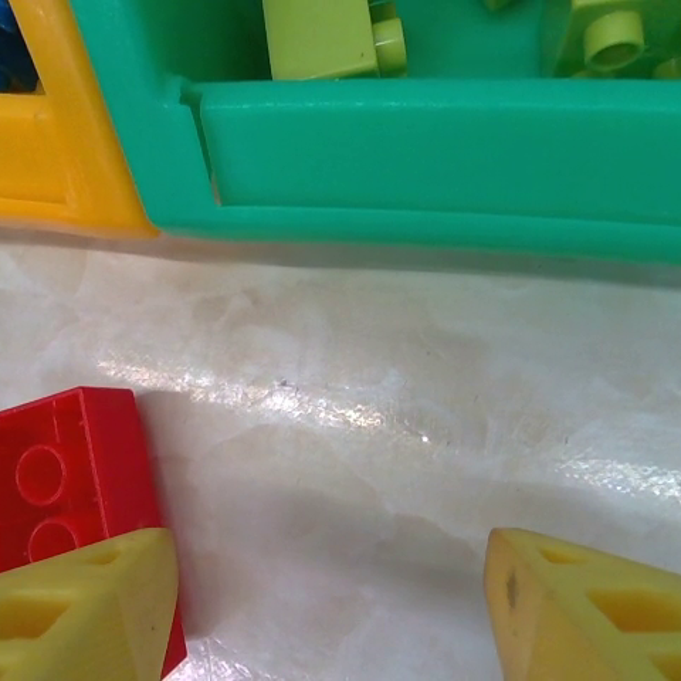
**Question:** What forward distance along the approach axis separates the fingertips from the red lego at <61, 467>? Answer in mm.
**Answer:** 31

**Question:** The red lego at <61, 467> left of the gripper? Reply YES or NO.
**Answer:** YES

